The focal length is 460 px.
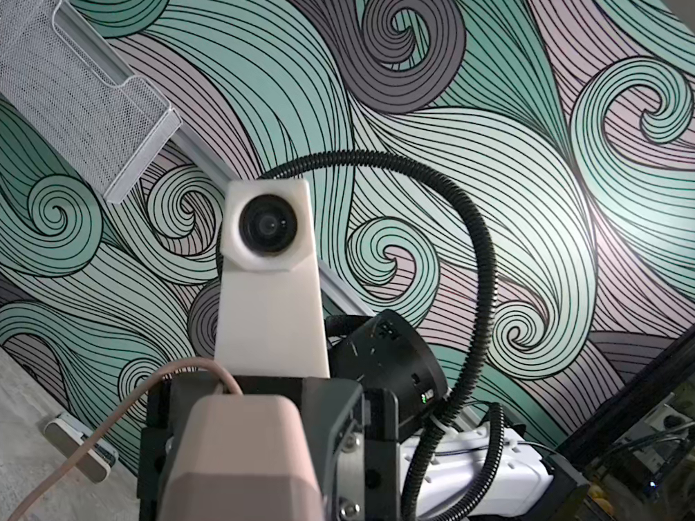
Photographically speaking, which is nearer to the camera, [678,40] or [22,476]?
[22,476]

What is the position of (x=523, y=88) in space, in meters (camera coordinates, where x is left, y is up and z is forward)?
(-0.224, 0.212, 0.745)

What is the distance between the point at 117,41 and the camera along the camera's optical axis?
673 millimetres

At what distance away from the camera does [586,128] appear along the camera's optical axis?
75.6 cm

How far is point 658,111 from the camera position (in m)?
0.763

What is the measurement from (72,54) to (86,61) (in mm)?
20

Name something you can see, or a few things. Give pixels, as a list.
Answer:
- pink cable (17,513)

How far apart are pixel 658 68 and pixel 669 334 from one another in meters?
0.335

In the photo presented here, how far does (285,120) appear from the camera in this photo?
2.326ft

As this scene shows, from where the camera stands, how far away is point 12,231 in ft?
2.169

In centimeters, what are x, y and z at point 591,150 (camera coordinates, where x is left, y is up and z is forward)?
(-31.6, 13.2, 75.9)

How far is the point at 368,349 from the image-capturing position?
261 mm

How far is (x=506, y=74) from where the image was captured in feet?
2.431

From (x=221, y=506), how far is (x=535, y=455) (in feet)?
1.347

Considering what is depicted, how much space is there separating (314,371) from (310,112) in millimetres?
582

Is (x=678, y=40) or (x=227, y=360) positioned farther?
(x=678, y=40)

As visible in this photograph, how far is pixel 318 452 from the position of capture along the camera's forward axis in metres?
0.119

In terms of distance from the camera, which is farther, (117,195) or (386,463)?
(117,195)
